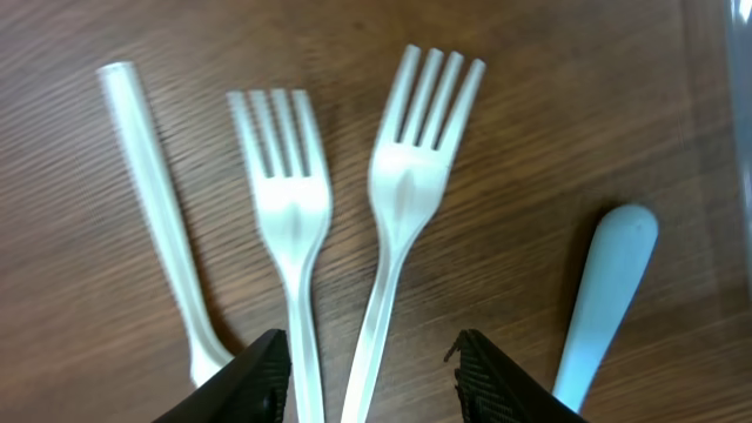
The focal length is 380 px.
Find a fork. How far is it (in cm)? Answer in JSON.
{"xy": [411, 159], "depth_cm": 12.9}
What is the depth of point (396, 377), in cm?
16.1
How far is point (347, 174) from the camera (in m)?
0.135
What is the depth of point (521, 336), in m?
0.154
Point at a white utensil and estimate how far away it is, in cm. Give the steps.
Pixel: (625, 235)
Edges: (577, 298), (624, 314)
Span in pixels = sqrt((624 - 577)^2 + (314 - 298)^2) = 50 px
True span: about 1.8 cm
Distance from the camera = focal length * true span / span in pixels = 380 * 1.8 / 50 = 13.7 cm
